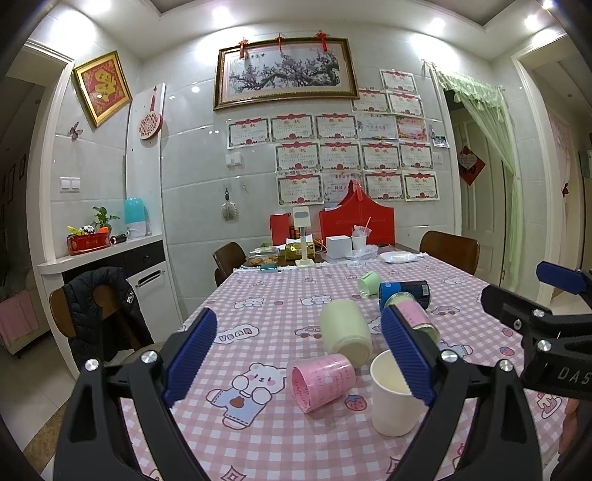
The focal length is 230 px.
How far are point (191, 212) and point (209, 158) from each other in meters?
0.382

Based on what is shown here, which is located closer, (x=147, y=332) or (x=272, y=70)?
(x=147, y=332)

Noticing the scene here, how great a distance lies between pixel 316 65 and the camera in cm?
119.5

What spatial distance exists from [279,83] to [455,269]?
1.465 m

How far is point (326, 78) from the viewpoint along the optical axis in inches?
47.82

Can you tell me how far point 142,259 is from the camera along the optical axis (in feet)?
3.842

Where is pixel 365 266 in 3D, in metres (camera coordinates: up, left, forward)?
(-0.070, -0.255, 0.834)

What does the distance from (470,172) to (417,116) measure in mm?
1115

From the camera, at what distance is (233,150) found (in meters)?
1.326

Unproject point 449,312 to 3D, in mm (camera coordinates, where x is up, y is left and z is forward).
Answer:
(-142, -331, 404)

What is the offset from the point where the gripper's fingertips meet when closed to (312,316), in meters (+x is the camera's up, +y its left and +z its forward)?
(-0.117, -0.032, 0.358)

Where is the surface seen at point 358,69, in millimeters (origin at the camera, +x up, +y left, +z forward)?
(1269, -428, 1204)

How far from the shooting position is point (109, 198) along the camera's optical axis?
115.1 cm

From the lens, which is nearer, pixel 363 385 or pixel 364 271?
pixel 363 385

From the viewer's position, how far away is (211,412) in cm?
22.0

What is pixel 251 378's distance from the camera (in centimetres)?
29.4

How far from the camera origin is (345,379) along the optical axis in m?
0.232

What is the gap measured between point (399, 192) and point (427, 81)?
1.012 m

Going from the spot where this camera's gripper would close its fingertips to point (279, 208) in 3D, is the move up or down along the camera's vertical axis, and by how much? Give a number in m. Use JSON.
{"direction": "up", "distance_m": 0.281}

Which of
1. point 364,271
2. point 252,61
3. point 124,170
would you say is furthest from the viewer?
point 124,170

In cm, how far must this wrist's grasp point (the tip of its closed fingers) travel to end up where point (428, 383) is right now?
8.5

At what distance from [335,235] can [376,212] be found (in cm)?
26.2

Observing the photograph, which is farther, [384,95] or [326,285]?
[384,95]

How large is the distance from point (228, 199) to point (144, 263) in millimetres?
680

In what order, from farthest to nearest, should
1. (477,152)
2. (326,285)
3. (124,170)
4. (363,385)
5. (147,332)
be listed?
(477,152)
(124,170)
(147,332)
(326,285)
(363,385)

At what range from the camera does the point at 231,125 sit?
4.244ft

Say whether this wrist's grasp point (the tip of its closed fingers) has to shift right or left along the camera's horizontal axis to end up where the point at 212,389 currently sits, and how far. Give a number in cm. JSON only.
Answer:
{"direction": "left", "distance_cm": 12.2}
